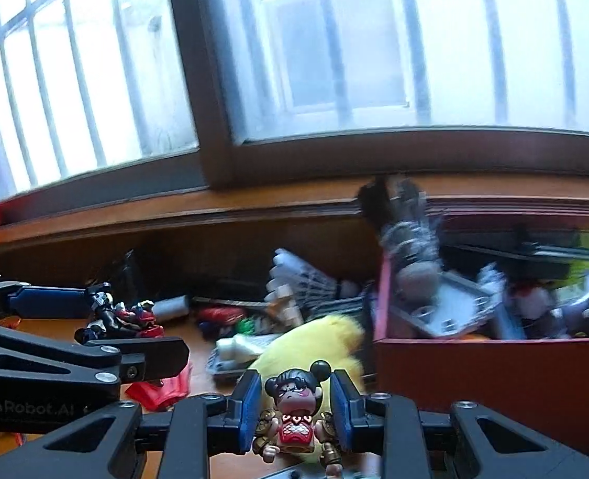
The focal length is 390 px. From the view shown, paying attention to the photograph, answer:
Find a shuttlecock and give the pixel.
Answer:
[308, 280]

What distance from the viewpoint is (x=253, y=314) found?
342 mm

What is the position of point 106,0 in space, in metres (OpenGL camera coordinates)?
(-0.336, 0.446, -0.552)

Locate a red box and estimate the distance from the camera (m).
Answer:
[554,382], 0.150 m

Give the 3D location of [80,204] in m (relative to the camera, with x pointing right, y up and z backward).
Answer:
(-0.371, 0.070, -0.608)

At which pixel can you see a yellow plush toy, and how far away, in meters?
[318,340], 0.247 meters

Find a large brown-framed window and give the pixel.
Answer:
(208, 78)

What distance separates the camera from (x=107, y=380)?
98 mm

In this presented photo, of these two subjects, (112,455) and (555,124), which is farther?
(555,124)

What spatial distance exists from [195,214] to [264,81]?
0.275m

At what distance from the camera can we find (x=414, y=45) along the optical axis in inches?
19.38

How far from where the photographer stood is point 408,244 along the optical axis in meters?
0.229

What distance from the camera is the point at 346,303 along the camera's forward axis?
0.318m

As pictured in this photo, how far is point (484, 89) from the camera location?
0.490m

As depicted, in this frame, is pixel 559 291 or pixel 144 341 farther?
pixel 559 291

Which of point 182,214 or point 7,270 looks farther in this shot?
point 7,270

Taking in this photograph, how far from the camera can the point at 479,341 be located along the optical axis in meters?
0.153

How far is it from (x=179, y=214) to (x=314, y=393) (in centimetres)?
32.3

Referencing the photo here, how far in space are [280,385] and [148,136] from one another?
0.625m

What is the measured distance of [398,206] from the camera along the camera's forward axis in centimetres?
23.8

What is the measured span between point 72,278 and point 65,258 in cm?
3.0
